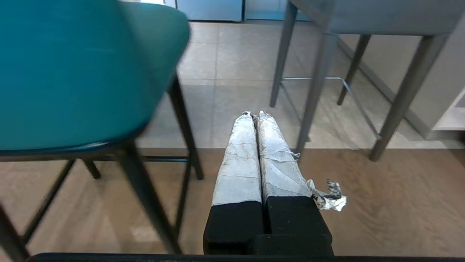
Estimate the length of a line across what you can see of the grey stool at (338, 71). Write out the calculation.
Real size ≈ 60.1 cm
Endpoints: (276, 64), (423, 81)
Size in the image = √((423 - 276)² + (81 - 64)²) = 148 px
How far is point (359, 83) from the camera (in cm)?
160.1
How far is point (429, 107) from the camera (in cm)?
108.5
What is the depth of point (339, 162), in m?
1.07
